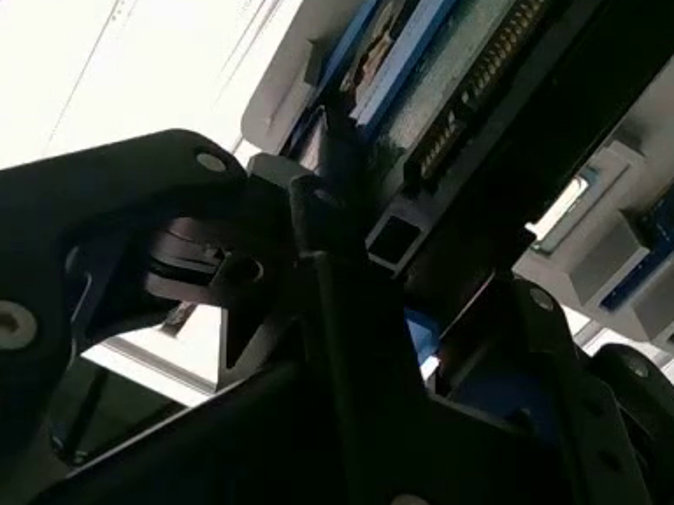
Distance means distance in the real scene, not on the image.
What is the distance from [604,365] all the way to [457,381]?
2.5 cm

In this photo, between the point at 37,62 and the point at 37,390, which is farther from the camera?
the point at 37,62

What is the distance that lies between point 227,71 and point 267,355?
186 millimetres

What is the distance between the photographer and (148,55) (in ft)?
0.843

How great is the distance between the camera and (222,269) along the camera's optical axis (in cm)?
10.7

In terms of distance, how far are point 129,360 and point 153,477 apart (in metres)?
0.290

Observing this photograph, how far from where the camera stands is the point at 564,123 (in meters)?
0.106

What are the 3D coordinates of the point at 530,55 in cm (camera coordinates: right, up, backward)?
(3.0, 3.0, -10.5)

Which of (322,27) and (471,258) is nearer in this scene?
(471,258)

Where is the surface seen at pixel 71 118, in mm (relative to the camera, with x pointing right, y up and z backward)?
(-105, 53, -273)

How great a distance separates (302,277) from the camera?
0.310ft

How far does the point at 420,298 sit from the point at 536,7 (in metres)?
0.052

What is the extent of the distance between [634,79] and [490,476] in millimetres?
61

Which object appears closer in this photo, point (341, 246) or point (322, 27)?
point (341, 246)

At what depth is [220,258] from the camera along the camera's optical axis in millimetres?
107

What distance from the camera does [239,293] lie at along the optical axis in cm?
11.0

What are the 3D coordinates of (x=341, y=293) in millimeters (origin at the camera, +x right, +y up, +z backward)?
(1, -5, -89)

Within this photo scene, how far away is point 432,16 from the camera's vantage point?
0.137 metres

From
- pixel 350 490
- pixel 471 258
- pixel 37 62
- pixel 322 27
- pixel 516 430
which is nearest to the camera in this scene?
pixel 350 490

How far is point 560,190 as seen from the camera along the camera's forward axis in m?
0.113

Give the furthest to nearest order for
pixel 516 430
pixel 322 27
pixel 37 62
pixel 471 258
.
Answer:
pixel 37 62
pixel 322 27
pixel 471 258
pixel 516 430

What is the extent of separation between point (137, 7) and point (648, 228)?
21.0cm

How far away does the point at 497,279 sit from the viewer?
12.3cm
